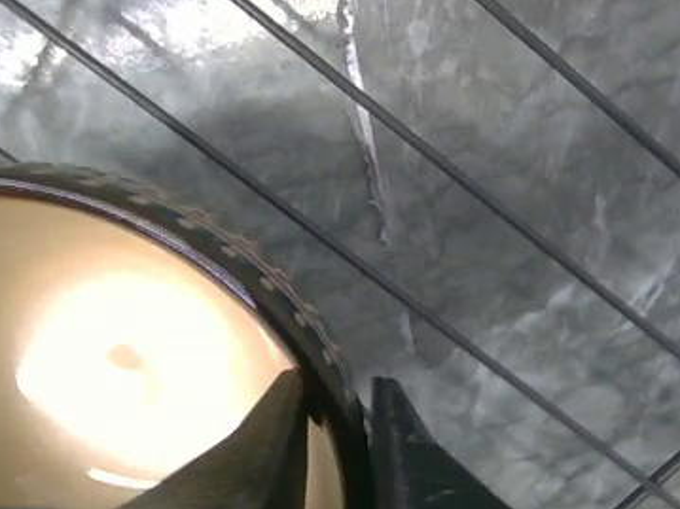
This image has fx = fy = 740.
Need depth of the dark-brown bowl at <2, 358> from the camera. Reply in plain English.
I'd say 16.3 centimetres.
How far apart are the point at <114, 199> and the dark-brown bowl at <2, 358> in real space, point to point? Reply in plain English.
approx 6.0 centimetres
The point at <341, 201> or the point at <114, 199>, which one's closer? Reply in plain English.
Should be the point at <114, 199>.
